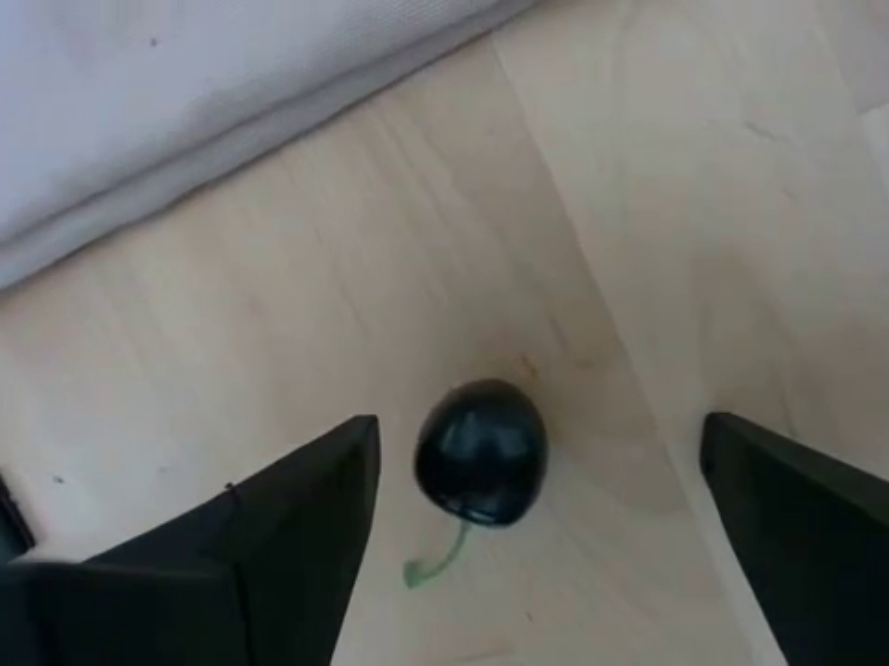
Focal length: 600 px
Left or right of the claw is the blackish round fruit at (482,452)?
left
